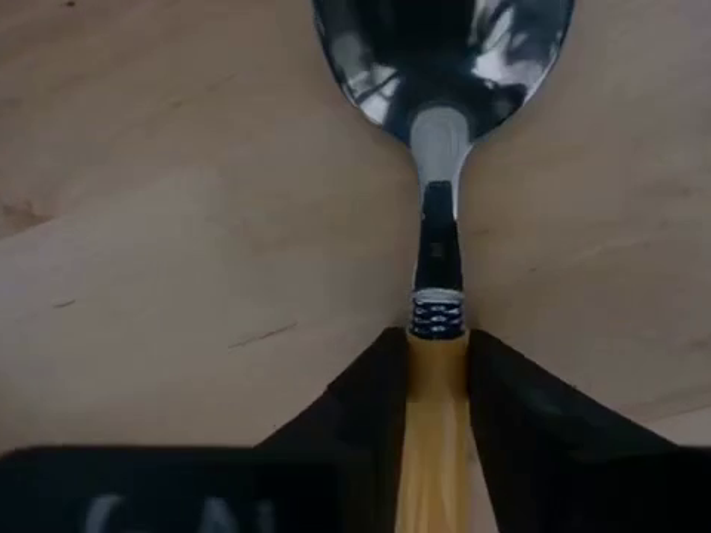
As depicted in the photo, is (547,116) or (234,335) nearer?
(547,116)

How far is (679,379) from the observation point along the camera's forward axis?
0.333ft

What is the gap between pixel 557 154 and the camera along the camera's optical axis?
0.289 feet

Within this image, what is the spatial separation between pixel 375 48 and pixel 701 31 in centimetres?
5.5

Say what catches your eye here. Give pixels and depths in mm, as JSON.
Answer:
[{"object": "bowl", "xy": [442, 43], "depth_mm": 84}, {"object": "spoon", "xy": [437, 89], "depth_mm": 87}]

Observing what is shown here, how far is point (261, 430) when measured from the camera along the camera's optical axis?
0.125m

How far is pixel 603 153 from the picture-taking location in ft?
0.281

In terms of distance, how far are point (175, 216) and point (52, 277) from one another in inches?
1.37

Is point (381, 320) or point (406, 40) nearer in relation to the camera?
point (406, 40)

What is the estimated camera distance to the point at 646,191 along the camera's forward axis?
0.283ft

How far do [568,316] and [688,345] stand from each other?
0.090ft

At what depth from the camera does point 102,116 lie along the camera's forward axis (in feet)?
0.317

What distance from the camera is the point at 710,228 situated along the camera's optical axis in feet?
0.285

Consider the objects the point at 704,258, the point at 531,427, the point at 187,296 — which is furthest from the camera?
the point at 187,296

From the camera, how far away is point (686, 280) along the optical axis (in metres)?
0.092

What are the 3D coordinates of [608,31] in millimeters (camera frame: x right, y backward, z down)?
(44, -80, -41)

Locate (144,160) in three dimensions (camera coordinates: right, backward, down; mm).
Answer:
(-42, -99, -21)

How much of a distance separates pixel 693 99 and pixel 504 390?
61 millimetres
